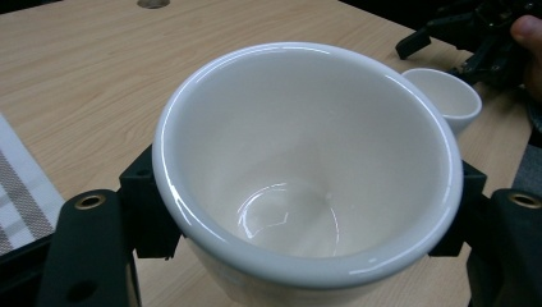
distance camera the point at (196, 219)
(Unit: centimeters)
About 6.1cm

the camera and the point at (293, 36) less than 100cm apart? Write 1 for yes and 0 for no.
1

Would you say the point at (109, 200) is behind the point at (86, 37), depth-wise, from the camera's view? Write 1 for yes and 0 for no.
0

How far would I have to move to get from the point at (109, 200) to the point at (86, 37) in a straight line, in centimeters?
About 38.3cm

How far do you reckon the point at (102, 225) is from the point at (124, 141), in centimeters?
About 20.6cm

